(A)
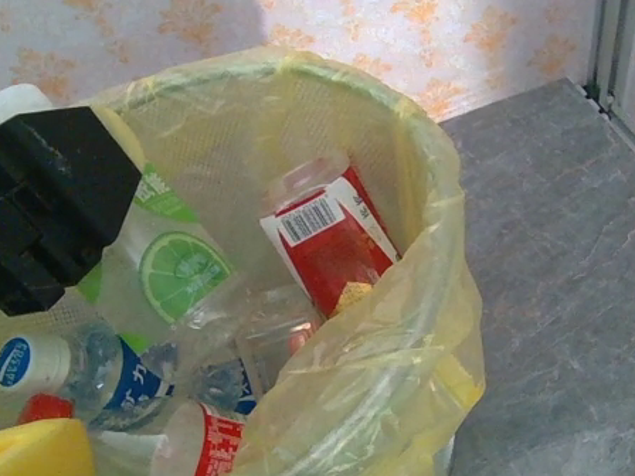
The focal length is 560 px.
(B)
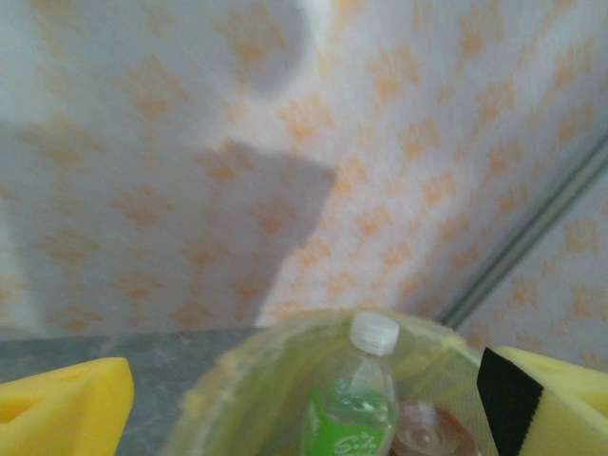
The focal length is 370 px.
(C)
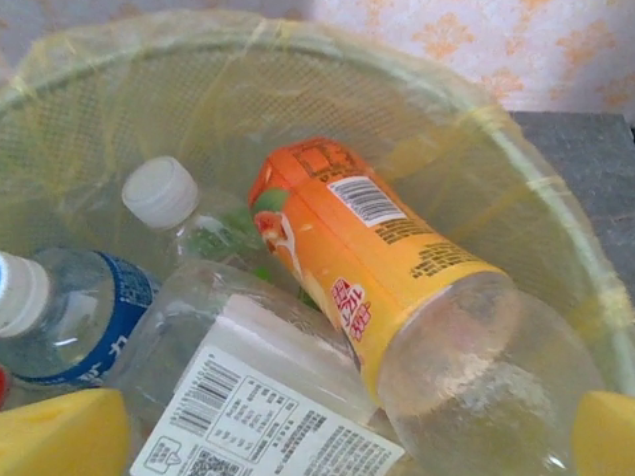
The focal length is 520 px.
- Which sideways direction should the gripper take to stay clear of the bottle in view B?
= left
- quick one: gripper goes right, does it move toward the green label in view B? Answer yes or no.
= yes
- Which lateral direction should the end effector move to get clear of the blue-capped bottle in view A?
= right
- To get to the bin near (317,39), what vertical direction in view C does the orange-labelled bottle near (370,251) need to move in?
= up
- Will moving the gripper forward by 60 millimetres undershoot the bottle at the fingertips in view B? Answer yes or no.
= yes
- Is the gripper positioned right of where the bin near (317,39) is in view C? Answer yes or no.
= yes
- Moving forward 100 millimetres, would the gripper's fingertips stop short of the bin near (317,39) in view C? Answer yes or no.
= yes
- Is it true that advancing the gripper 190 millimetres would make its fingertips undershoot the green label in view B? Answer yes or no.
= no
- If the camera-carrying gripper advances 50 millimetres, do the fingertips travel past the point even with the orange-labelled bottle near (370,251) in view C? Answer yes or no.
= no
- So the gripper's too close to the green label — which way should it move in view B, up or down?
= up
